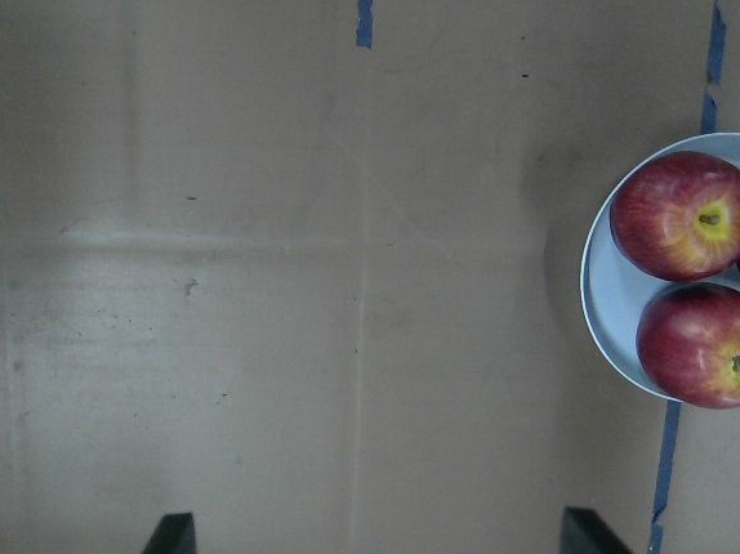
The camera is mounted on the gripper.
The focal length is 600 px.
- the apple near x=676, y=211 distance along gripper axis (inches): 7.7
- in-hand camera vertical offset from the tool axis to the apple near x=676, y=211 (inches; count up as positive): 3.7
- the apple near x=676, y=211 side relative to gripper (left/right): right
